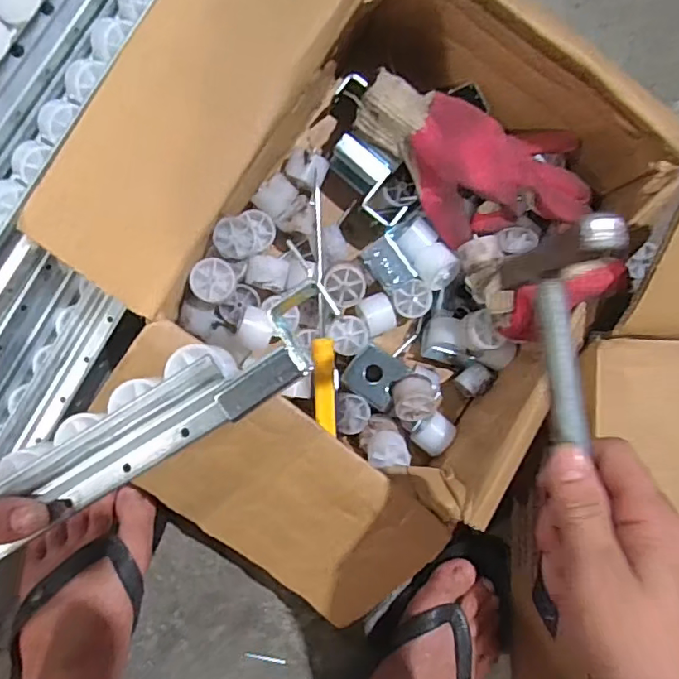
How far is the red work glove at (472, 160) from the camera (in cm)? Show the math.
Edge pixels: (355, 125), (589, 210)
Actual size ≈ 20.8 cm
Size in pixels = √((589 − 355)² + (210 − 125)²) = 249 px
Focal length ≈ 550 px
Depth = focal length × actual size / size in pixels = 550 × 20.8 / 249 = 45.9 cm
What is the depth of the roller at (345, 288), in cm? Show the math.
Edge pixels: (345, 262), (345, 309)
Actual size ≈ 3.9 cm
Size in pixels = 309 − 262 = 47 px
Depth = focal length × actual size / size in pixels = 550 × 3.9 / 47 = 45.6 cm
